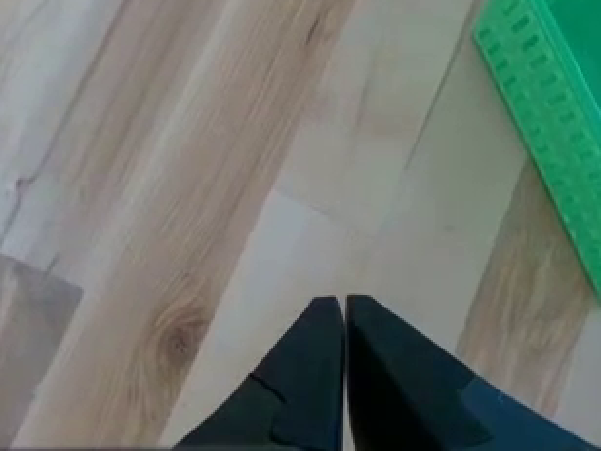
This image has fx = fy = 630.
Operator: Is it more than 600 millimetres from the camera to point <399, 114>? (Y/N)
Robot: N.
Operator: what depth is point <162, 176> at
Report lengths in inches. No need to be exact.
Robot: About 9 inches.
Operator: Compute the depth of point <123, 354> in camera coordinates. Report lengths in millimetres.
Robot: About 214 millimetres.
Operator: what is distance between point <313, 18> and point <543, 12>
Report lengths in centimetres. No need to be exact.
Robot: About 8 centimetres.
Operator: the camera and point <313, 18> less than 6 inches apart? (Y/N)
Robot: N.
